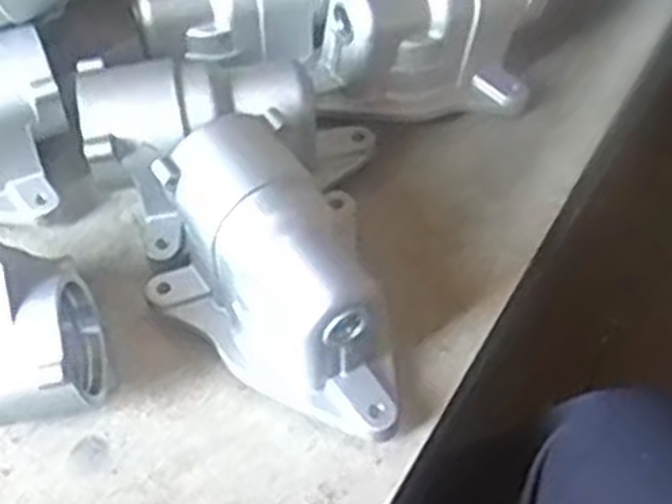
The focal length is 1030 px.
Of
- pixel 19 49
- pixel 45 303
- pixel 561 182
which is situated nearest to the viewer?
pixel 45 303

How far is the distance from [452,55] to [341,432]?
268 millimetres

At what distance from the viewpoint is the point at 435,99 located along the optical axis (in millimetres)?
682

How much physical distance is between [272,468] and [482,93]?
29.9 centimetres

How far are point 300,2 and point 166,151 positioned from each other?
15.8 cm

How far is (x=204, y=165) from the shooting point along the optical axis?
0.573 metres

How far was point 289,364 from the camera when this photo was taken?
1.843ft

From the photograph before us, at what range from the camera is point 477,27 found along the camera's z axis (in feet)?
2.249

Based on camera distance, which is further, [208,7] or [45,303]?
[208,7]

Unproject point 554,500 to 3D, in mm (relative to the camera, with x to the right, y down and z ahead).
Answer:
(118, 135, 566)

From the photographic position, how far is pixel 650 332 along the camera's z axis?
3.687 feet

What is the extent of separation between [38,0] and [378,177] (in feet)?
0.780

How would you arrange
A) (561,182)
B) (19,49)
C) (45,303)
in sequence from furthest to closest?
1. (561,182)
2. (19,49)
3. (45,303)

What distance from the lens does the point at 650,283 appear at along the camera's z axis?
1096 millimetres

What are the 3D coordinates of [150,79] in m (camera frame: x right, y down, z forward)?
(-0.110, -0.102, 0.607)

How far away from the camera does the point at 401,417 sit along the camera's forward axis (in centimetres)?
56.6

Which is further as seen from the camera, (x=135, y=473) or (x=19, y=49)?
(x=19, y=49)

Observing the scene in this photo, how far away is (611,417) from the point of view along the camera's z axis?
21.33 inches

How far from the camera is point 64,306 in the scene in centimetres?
56.7

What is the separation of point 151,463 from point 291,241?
142 mm

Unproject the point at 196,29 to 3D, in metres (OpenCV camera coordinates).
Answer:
(-0.093, -0.148, 0.682)

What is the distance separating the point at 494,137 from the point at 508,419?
0.531 m

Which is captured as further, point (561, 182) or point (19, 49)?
point (561, 182)
